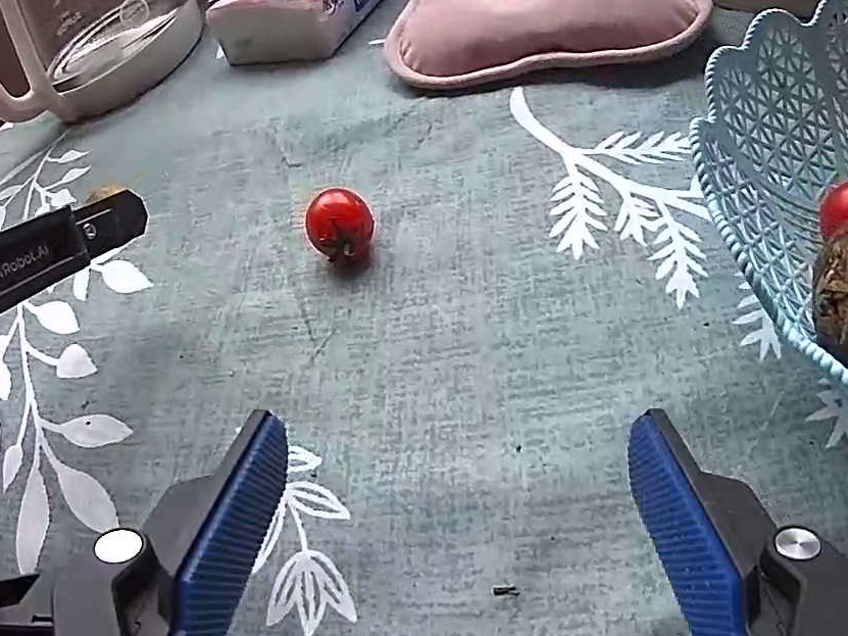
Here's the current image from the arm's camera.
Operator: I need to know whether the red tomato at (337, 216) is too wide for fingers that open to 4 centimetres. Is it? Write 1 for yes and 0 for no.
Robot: 0
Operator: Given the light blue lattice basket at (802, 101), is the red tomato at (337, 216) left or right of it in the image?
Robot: left
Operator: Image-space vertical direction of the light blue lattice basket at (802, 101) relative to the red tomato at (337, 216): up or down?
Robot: up
